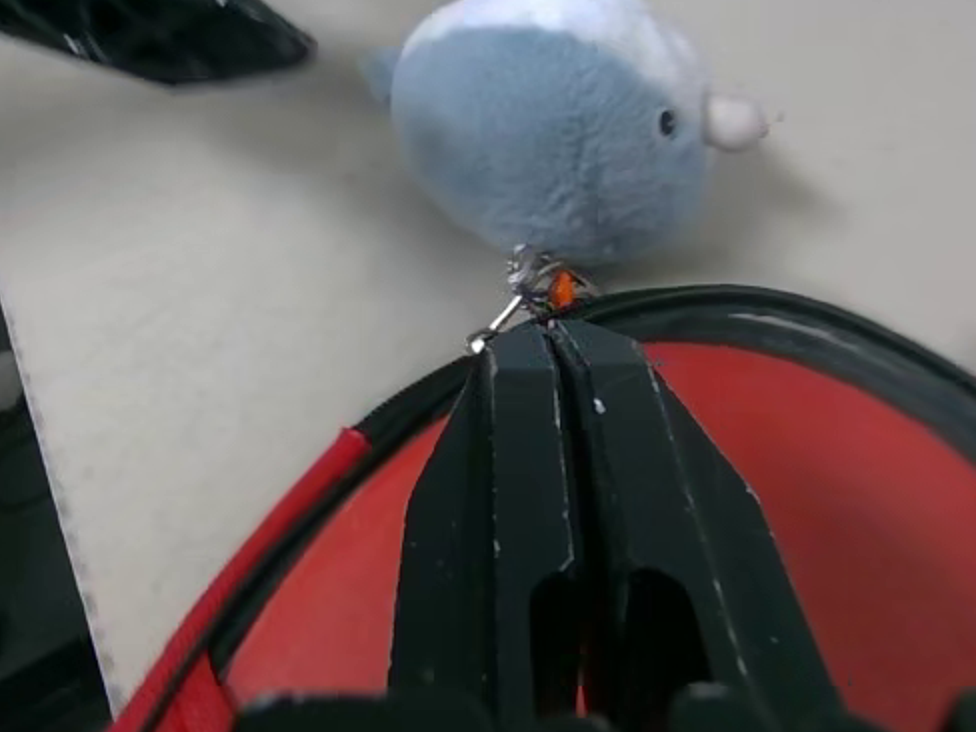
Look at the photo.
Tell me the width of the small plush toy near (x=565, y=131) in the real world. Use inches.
3.0 inches
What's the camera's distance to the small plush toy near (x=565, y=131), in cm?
17.1 centimeters
